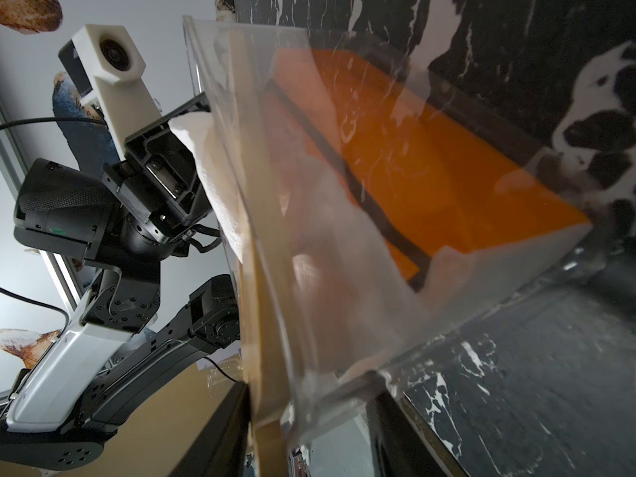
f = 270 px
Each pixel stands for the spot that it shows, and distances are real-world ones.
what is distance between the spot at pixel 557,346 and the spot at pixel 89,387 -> 497 millimeters
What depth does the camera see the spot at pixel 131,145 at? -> 187 millimeters
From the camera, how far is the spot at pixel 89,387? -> 352 millimeters
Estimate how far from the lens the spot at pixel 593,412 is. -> 100 millimeters
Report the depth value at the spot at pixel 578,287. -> 97 millimeters
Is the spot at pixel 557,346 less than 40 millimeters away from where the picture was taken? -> no
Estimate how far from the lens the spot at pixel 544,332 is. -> 110 millimeters
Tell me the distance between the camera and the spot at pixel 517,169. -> 107 millimeters
